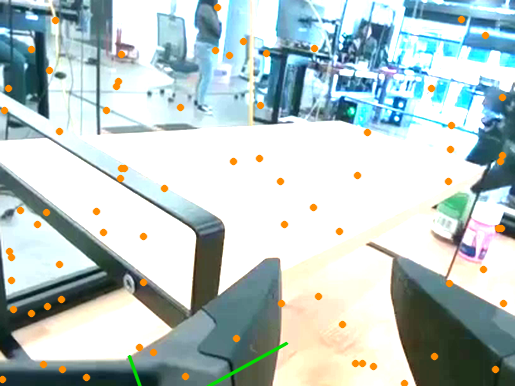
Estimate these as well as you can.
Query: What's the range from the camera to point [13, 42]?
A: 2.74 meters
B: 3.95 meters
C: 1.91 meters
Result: A
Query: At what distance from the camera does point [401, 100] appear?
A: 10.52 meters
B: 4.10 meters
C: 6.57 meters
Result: B
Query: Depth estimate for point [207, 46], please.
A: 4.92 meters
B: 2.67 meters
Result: A
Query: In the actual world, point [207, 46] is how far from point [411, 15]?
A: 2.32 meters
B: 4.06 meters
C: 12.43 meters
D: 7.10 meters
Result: A
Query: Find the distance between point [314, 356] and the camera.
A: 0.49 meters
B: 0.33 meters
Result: B
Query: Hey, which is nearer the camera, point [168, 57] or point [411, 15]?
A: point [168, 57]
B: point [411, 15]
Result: B
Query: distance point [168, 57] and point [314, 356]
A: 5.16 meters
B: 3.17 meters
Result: A
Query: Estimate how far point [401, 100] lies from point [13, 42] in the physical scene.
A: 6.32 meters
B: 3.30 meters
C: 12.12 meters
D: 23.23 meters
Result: B
